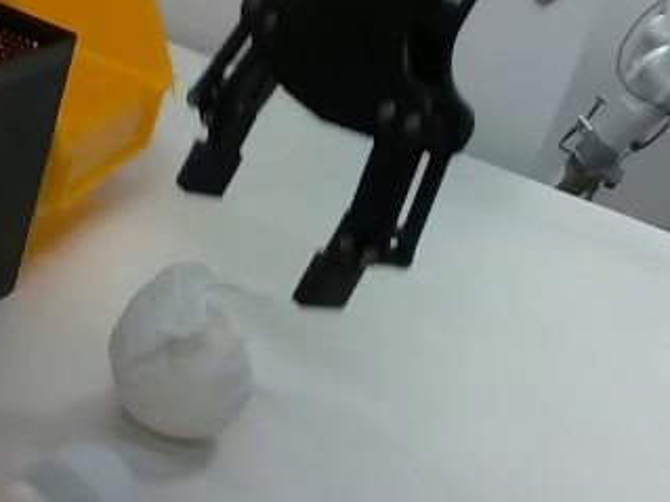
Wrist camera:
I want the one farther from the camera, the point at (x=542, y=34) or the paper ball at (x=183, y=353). The point at (x=542, y=34) is the farther one.
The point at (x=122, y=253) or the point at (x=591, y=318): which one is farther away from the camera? The point at (x=591, y=318).
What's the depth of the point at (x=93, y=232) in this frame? Roughly 574 millimetres.
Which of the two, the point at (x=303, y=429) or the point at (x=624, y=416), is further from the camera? The point at (x=624, y=416) lies farther out.
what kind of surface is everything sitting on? it's a plain white surface, like a tabletop.
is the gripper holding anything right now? no, the gripper is open and isn't holding anything.
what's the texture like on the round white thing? wrinkled and creased
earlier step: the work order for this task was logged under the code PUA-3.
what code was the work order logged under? the work order was logged under PUA-3.
